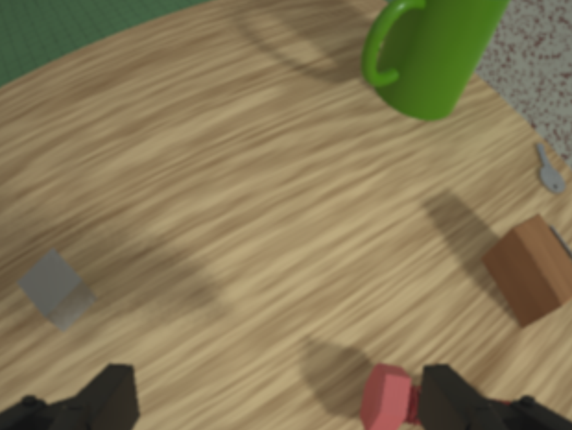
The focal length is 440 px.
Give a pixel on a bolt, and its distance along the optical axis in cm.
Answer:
(390, 401), 17.6 cm

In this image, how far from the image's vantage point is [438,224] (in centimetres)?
26.5

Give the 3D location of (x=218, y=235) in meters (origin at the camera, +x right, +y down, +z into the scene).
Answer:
(-0.038, 0.011, 0.246)

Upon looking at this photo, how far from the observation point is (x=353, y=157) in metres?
0.285

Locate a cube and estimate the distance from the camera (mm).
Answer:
(56,290), 191 mm

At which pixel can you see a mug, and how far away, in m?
(434, 32), 0.248 m

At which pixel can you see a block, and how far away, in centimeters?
(532, 270), 21.4 centimeters

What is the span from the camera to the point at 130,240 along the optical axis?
0.782ft

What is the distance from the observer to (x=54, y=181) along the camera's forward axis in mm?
254

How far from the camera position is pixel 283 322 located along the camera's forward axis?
0.223m

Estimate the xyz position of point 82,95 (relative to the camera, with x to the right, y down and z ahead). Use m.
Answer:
(-0.150, -0.092, 0.295)

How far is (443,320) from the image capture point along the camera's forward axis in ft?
0.761

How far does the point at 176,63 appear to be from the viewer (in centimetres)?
31.9

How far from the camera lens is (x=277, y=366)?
0.210 metres
